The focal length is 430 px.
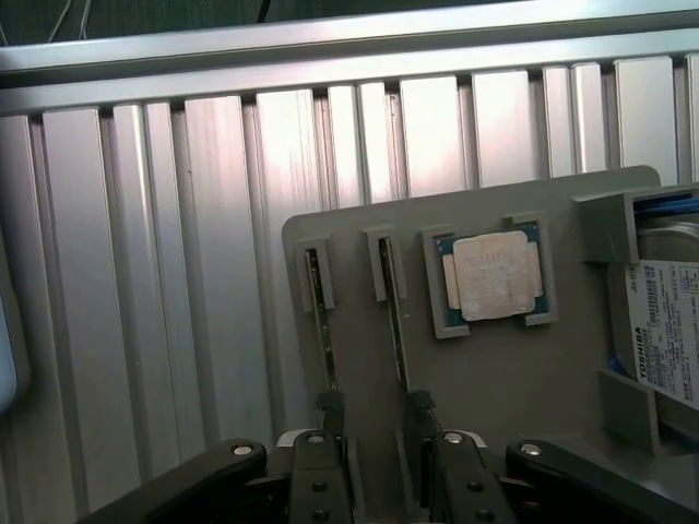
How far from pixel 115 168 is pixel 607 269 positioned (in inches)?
10.84

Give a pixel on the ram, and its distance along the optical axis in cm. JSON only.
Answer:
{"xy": [394, 329], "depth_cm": 21.8}

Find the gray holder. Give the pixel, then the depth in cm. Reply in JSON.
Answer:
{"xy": [512, 382], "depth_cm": 23.5}

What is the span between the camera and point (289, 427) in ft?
0.798

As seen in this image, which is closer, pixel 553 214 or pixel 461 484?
pixel 461 484

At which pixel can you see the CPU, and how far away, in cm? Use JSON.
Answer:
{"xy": [490, 276], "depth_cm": 21.9}

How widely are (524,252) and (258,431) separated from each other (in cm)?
17.5

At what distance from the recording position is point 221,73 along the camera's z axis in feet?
0.777

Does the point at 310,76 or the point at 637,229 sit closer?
the point at 637,229

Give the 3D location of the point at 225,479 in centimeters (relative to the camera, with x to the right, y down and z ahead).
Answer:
(-2.5, 4.4, 8.8)

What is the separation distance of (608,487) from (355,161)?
0.192 m

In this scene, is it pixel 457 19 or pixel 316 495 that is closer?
pixel 316 495

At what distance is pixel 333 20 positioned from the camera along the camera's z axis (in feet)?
0.770

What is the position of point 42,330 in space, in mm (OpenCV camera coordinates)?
(-174, 36, 241)

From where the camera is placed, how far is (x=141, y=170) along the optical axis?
23.9 cm

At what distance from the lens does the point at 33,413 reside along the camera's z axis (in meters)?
0.244

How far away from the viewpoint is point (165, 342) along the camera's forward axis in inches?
9.55

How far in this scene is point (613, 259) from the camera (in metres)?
0.208

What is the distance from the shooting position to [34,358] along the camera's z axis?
24.1cm
